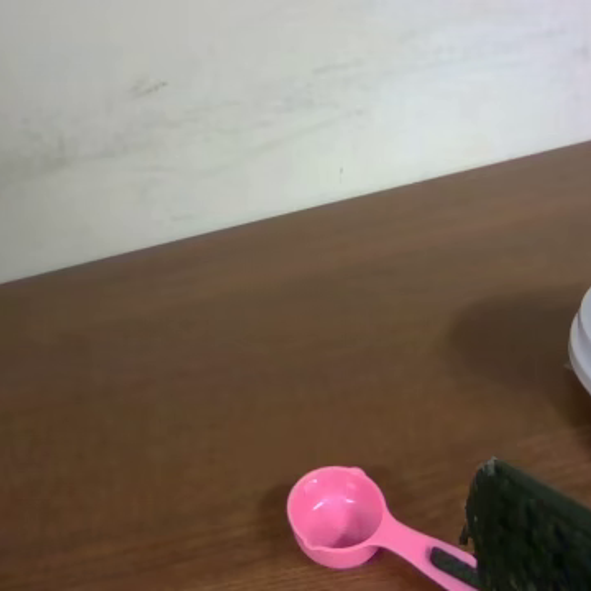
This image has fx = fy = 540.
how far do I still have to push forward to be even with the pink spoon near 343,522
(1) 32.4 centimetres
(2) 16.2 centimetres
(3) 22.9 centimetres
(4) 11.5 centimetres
(4) 11.5 centimetres
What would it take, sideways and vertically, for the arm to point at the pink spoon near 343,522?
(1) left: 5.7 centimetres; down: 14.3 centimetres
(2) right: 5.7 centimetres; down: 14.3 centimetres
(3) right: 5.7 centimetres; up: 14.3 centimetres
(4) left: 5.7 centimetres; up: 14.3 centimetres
(2) right: 5.7 centimetres; down: 14.3 centimetres
